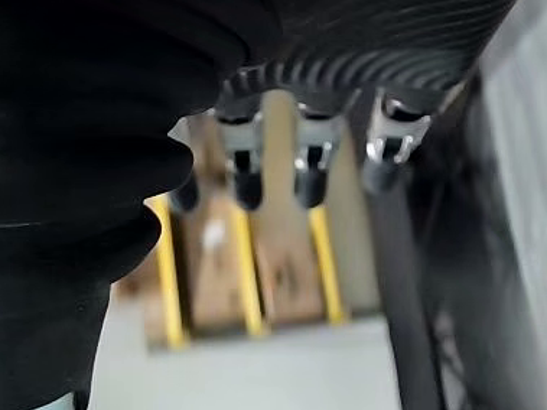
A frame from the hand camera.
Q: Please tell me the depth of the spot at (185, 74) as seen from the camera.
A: About 0.063 m.
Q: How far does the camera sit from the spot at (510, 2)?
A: The depth is 0.082 m.
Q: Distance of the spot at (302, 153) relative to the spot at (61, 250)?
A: Estimated: 0.107 m.
